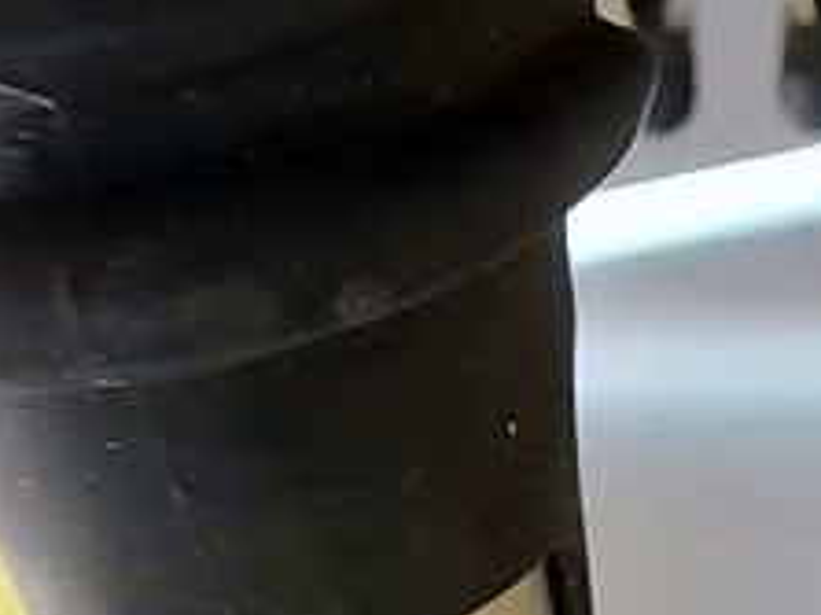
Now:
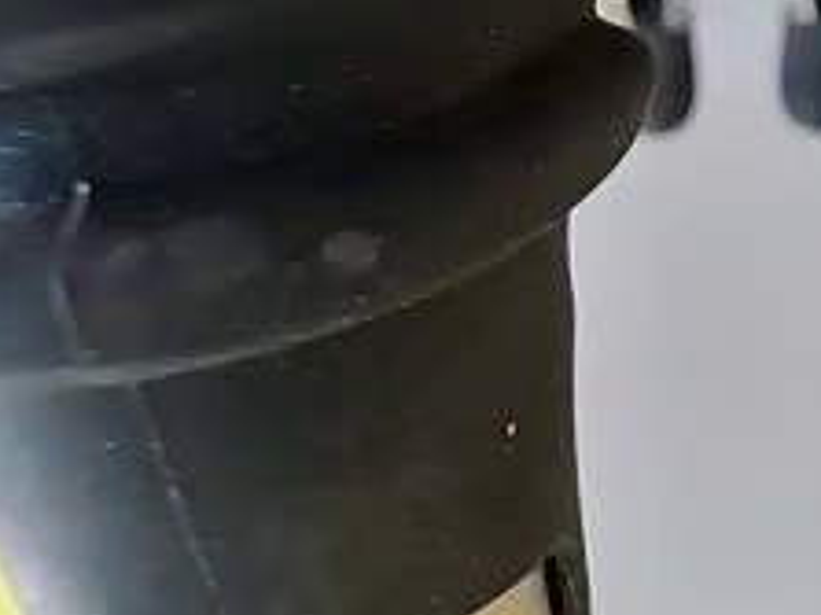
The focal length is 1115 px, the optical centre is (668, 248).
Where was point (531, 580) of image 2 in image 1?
on the gripper
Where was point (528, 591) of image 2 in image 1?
on the gripper
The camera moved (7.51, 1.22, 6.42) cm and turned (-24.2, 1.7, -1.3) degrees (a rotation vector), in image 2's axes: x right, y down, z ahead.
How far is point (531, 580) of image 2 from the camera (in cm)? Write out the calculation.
Same point in image 1: it moves with the camera, so can't triangulate
Estimated depth ≈ 8.0 cm
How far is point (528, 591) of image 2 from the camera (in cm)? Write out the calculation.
Same point in image 1: it moves with the camera, so can't triangulate
Estimated depth ≈ 8.0 cm
